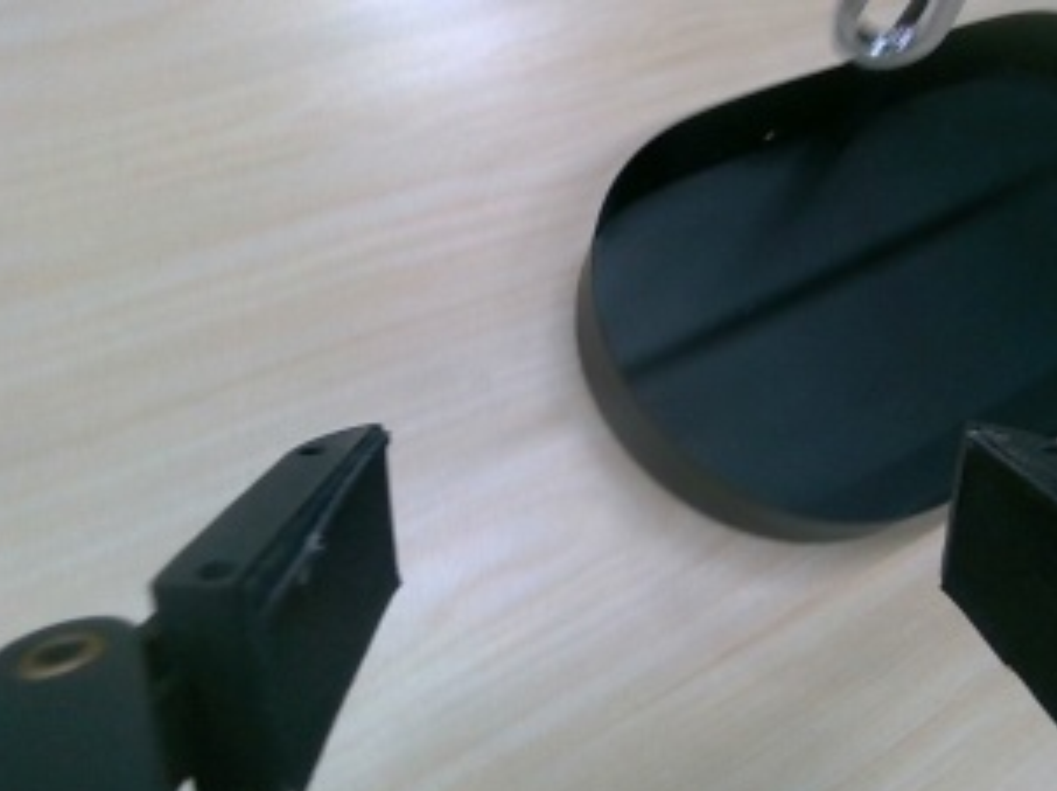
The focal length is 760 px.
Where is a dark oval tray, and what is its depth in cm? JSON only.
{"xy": [918, 250], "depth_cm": 29.3}
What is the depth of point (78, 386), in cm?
22.0
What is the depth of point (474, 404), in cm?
23.9
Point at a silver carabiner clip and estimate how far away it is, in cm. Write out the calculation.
Pixel: (880, 47)
Edge pixels: (834, 35), (943, 35)
Apparent span = 943 − 834 = 109 px
True span ≈ 3.5 cm
Depth = focal length × true span / apparent span = 760 × 3.5 / 109 = 24.4 cm
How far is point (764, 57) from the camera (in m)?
0.319
